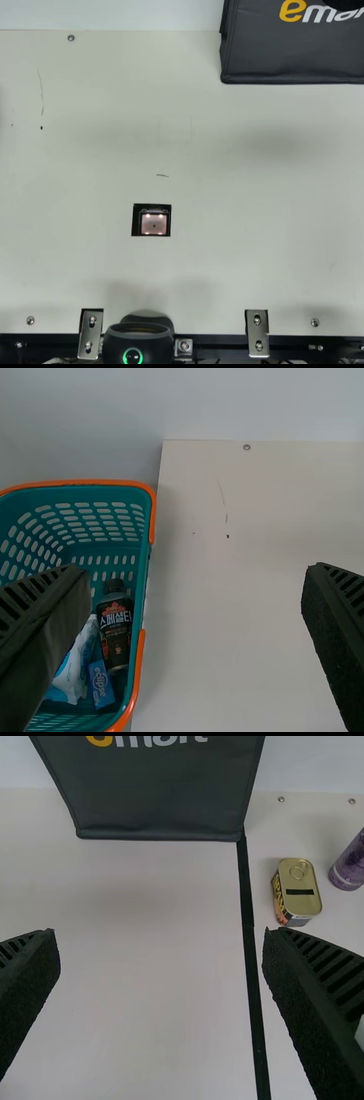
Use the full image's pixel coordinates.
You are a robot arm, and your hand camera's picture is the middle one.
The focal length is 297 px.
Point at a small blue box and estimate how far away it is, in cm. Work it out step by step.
Position in the image: (100, 685)
Edges: (91, 663), (106, 705)
Size in the image = √((106 - 91)² + (705 - 663)²) = 45 px
True size ≈ 7.5 cm
Depth = focal length · true size / size in the image = 297 · 7.5 / 45 = 49.5 cm
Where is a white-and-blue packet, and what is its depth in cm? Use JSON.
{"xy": [71, 674], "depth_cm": 48.4}
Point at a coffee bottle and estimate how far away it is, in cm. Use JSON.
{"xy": [116, 629], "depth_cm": 49.9}
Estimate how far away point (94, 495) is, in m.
0.516
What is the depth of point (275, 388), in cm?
49.5
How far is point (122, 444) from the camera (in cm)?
60.6
